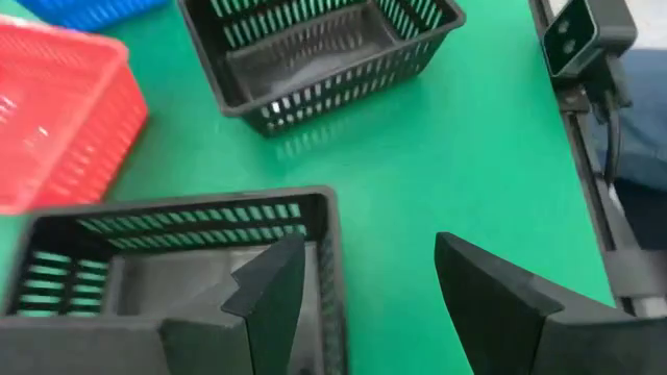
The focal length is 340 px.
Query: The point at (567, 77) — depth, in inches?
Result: 9.5 in
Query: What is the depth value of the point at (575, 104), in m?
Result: 0.241 m
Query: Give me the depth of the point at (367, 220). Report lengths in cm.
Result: 21.6 cm
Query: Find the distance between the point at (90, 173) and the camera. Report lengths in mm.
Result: 208 mm
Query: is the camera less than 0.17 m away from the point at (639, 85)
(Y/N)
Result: N
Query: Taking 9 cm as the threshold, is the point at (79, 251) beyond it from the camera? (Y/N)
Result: Y
